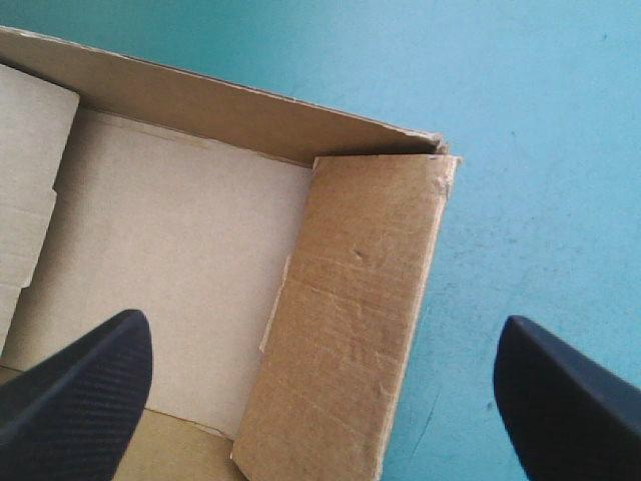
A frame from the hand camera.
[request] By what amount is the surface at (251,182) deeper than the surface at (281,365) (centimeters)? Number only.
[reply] 6.6
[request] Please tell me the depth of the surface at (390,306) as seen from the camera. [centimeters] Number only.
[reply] 21.6
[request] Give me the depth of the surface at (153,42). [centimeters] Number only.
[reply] 34.4
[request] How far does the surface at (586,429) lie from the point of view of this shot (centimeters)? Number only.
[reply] 8.5
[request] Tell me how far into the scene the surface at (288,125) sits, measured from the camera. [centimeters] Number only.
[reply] 25.6
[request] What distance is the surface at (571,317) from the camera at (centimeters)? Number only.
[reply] 30.8
